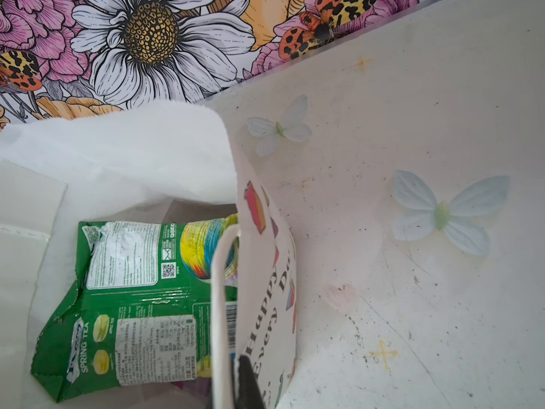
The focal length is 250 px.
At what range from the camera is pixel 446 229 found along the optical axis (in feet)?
1.007

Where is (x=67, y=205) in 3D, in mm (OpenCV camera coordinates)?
(-158, 0, 175)

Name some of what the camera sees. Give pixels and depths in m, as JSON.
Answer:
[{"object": "green packet", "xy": [121, 347], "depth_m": 0.168}]

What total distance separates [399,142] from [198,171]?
0.285 metres

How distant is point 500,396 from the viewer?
0.246m

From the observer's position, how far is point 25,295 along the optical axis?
0.496 ft

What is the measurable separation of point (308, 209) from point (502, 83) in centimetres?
25.5

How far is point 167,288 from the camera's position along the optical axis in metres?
0.187

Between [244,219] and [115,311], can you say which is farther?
[115,311]

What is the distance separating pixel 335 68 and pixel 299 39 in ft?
0.289

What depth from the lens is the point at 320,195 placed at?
362 millimetres

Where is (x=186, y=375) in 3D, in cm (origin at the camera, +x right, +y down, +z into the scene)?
(-6.4, 11.9, 17.3)

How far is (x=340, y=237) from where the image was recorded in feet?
1.096

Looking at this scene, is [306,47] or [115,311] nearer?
[115,311]

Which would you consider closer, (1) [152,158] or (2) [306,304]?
(1) [152,158]

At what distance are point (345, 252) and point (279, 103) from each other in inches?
10.01

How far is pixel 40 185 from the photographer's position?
15.7 cm

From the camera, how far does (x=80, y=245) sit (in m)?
0.183
